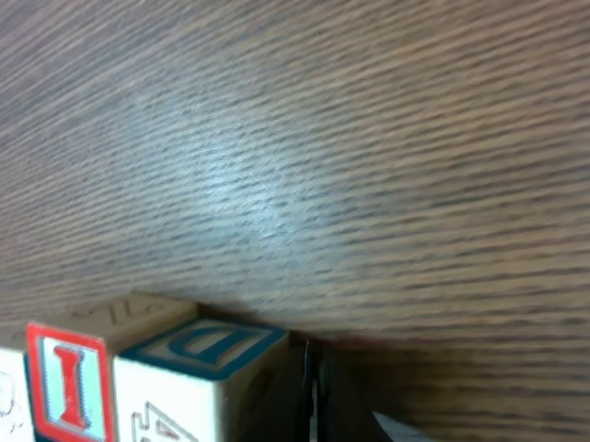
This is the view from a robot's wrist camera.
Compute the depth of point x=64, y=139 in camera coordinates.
13.8 centimetres

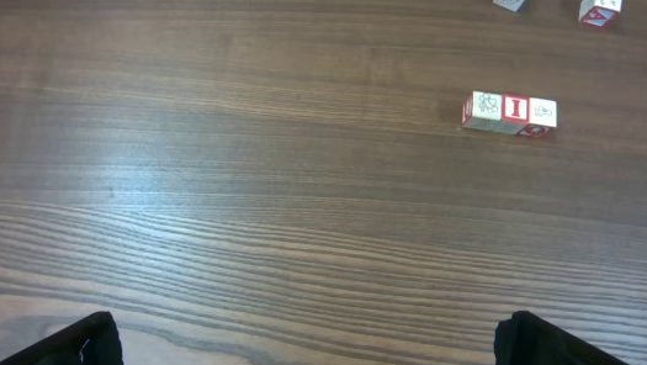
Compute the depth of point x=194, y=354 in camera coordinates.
36.5 centimetres

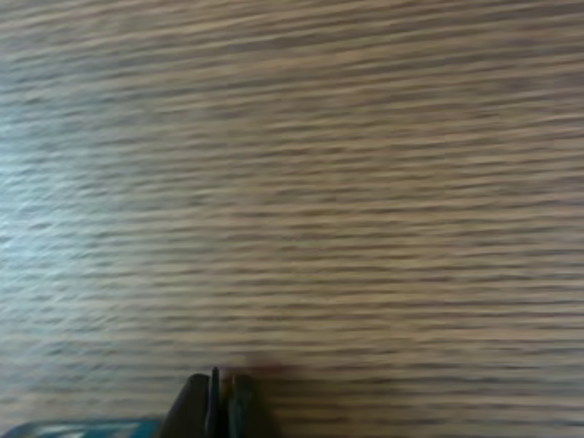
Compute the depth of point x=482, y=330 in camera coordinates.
10.0 centimetres

